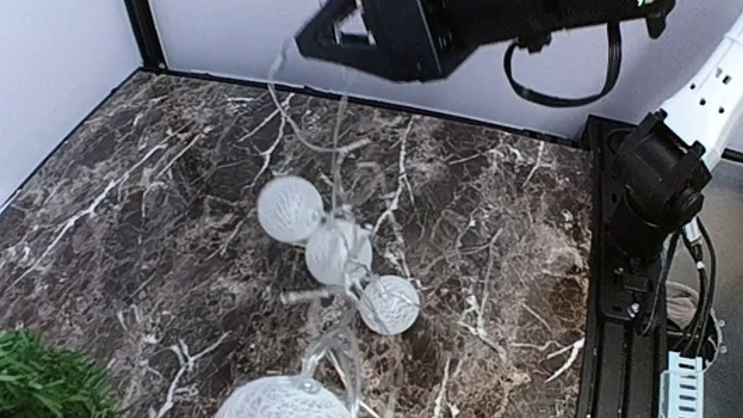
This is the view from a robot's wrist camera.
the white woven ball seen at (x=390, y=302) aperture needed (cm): 5.3
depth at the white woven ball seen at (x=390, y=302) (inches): 16.2
